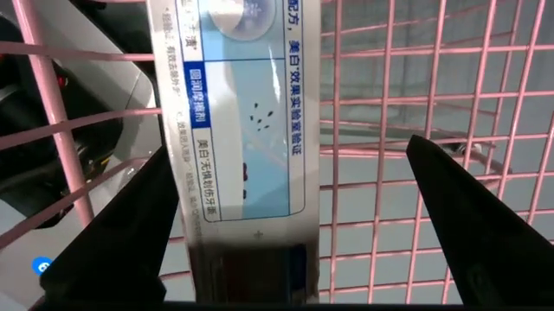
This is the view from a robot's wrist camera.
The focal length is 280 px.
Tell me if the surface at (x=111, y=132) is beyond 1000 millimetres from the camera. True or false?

False

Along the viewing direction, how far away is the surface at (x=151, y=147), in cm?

Somewhere near 55.4 centimetres.

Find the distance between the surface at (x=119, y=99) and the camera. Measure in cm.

Its depth is about 51.6 centimetres.

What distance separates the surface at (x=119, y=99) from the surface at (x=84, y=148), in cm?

Roughly 11.2 centimetres in a straight line.

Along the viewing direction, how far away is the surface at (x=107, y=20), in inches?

I'd say 21.6 inches.

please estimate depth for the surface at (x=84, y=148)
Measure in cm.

It's roughly 52.6 centimetres from the lens.

